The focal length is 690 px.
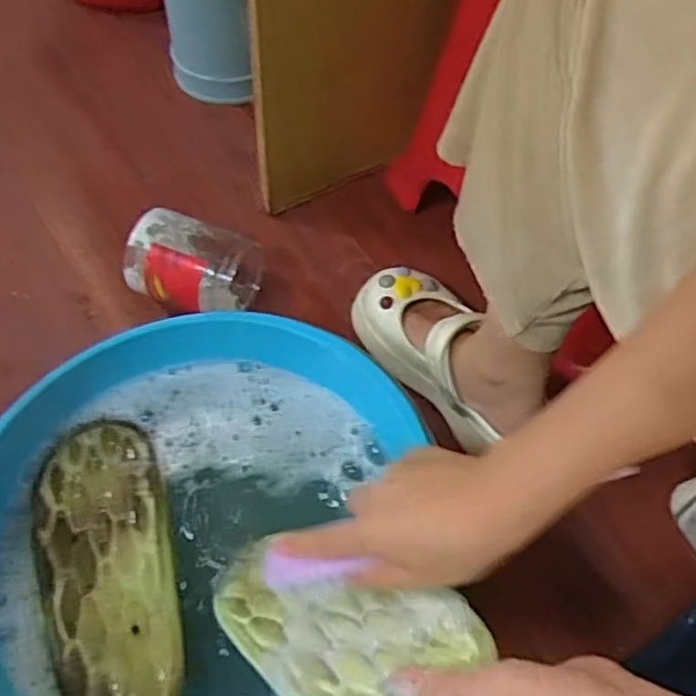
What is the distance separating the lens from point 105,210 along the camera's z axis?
2.743ft

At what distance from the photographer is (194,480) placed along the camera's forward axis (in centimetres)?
57.7

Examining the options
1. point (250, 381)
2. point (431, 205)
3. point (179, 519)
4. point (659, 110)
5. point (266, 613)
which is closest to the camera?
point (659, 110)

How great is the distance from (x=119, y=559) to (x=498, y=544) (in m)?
0.316

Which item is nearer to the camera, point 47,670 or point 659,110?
point 659,110

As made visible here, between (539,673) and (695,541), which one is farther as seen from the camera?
(695,541)

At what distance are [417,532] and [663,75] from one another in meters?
0.274

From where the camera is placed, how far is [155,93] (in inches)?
39.35

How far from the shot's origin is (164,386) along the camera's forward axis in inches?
24.64

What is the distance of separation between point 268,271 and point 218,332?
0.225 metres

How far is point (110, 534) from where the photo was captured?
54.6 cm

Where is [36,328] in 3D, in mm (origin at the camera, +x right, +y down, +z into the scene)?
(-352, -22, 776)

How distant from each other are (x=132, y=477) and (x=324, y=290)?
33.0 cm

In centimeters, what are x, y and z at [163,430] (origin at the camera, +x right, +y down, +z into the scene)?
(-16.1, 7.3, 60.3)

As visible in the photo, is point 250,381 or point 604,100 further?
point 250,381

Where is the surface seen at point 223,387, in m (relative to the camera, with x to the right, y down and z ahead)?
(-0.113, 0.036, 0.626)

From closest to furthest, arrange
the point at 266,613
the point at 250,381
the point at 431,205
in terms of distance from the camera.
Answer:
the point at 266,613, the point at 250,381, the point at 431,205

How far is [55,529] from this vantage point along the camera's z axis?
1.780 ft

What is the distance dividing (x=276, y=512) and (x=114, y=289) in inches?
15.09

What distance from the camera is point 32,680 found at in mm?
491

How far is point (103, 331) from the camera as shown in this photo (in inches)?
31.04

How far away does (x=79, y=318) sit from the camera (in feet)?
2.586

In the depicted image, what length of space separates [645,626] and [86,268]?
0.697 metres
